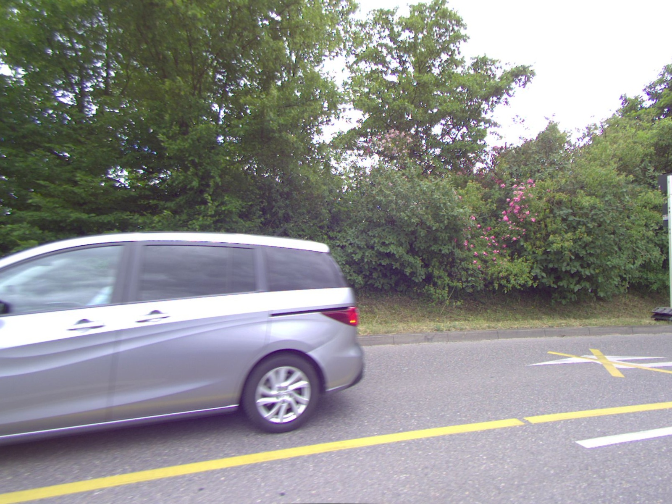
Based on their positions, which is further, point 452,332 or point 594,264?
point 594,264

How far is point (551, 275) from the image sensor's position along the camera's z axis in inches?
405

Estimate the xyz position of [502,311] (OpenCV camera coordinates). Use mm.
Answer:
(3796, 1298, 9436)

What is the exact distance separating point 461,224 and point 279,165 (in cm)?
461

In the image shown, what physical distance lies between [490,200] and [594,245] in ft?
7.78

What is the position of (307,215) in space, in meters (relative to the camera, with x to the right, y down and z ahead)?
(-0.72, -0.89, 10.46)

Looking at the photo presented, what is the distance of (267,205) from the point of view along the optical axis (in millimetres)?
10065

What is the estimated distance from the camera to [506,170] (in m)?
10.8

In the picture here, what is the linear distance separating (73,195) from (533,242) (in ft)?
30.5

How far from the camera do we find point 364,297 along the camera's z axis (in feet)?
12.0

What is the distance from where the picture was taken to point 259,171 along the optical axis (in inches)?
359

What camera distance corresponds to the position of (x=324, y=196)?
11056mm

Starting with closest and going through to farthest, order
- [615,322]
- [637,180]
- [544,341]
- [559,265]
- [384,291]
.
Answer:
[384,291]
[544,341]
[615,322]
[559,265]
[637,180]

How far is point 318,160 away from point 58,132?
464 centimetres

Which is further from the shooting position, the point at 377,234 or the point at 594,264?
the point at 594,264

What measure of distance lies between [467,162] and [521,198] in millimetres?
4026

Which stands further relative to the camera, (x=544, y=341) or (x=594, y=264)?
(x=594, y=264)

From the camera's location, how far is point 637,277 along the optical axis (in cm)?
1092

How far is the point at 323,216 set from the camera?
1003 cm

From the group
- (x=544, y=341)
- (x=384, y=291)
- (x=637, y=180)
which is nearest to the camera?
(x=384, y=291)

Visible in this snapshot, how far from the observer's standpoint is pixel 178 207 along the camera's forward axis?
7933mm

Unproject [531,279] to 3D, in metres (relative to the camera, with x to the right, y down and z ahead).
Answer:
(4.96, 0.66, 10.53)

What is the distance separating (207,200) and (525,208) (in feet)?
21.7
